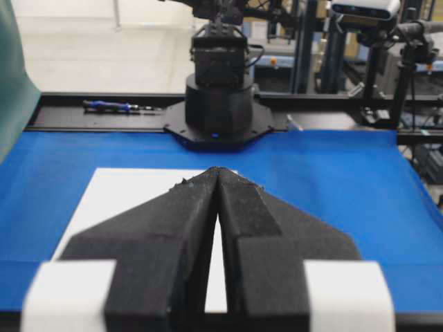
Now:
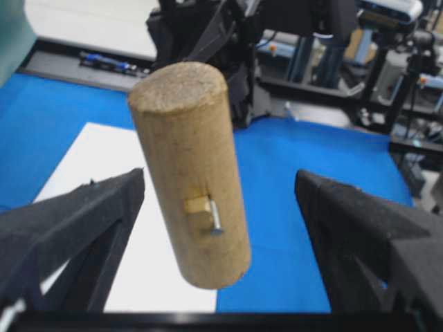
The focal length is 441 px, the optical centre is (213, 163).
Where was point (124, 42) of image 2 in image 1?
[129, 81]
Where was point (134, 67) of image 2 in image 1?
[136, 106]
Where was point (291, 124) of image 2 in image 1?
[296, 135]
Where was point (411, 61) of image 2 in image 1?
[404, 53]
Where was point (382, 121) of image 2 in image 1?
[387, 116]
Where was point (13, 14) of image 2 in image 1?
[14, 77]
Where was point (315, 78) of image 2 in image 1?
[319, 83]
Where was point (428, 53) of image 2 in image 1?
[420, 42]
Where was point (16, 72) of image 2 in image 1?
[25, 131]
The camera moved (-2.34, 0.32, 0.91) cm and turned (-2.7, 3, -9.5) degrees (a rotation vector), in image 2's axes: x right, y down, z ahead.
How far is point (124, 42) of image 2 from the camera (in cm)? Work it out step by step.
Match in image 1: (129, 81)
Lens distortion: small
Corrected for the turn = (129, 81) rotated by (2.7, -3, 9.5) degrees = (121, 43)
Parallax in x = 121 - 124 = -3 px, too small to triangulate
Estimated depth ≈ 266.3 cm
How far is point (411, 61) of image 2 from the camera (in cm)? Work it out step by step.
Match in image 1: (404, 53)
Lens distortion: small
Corrected for the turn = (404, 53) rotated by (2.7, -3, 9.5) degrees = (396, 64)
Parallax in x = 396 - 411 = -15 px
Pixels from centre = 396 - 213 = 183 px
Depth = (focal length * move right - pixels from centre * move ahead) / parallax = (441 * (-2.34) - 183 * 0.91) / (-15) = (-1031.94 - 166.53) / (-15) = -1198.47 / (-15) = 79.9 cm
